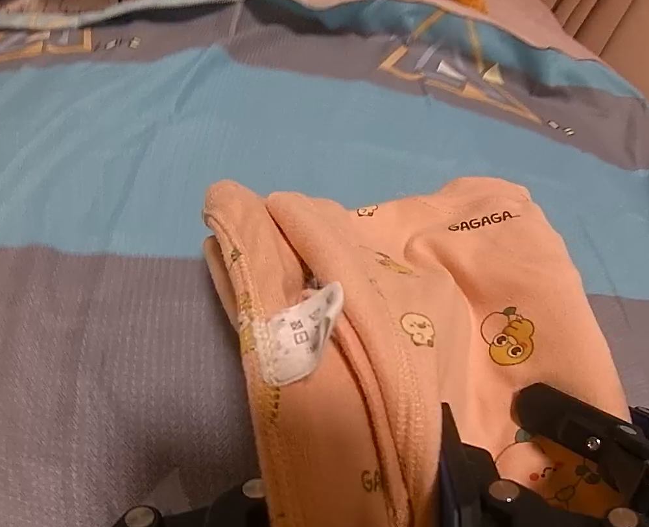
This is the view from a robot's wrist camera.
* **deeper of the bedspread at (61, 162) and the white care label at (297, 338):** The bedspread.
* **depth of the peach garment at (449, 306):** 142 mm.
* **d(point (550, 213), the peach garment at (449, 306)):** 247 mm.
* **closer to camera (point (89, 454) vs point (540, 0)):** Point (89, 454).
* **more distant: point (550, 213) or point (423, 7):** Point (423, 7).
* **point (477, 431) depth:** 131 mm.
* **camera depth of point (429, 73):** 449 mm.
